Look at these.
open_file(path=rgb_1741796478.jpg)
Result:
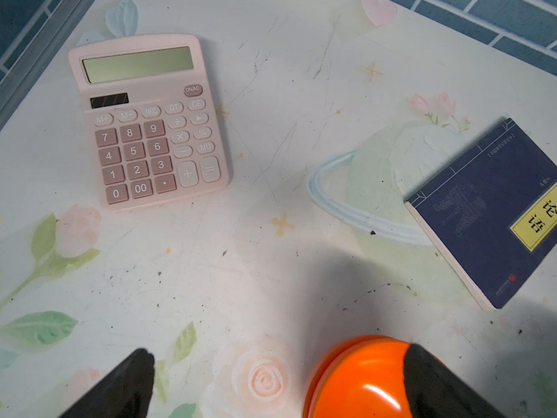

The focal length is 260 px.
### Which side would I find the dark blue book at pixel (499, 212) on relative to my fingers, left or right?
right

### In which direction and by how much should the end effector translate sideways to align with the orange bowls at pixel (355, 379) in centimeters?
right by 6.1

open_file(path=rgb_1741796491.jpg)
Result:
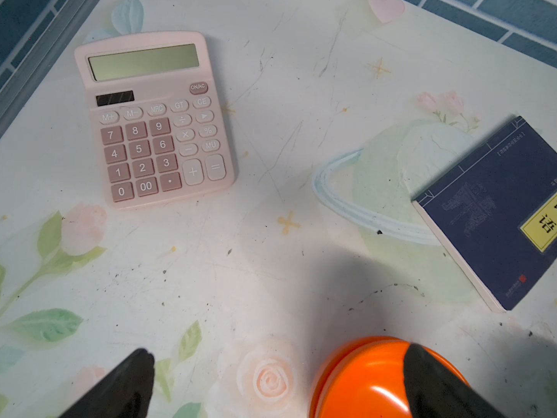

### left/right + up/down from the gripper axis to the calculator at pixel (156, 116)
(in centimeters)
left by 11.6; up by 4.2

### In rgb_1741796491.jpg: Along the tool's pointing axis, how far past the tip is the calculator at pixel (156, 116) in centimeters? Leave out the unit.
18.8

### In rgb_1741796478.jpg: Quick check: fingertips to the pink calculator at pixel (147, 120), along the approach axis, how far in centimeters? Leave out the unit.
18.7

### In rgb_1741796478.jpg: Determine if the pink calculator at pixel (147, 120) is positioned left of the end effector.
yes

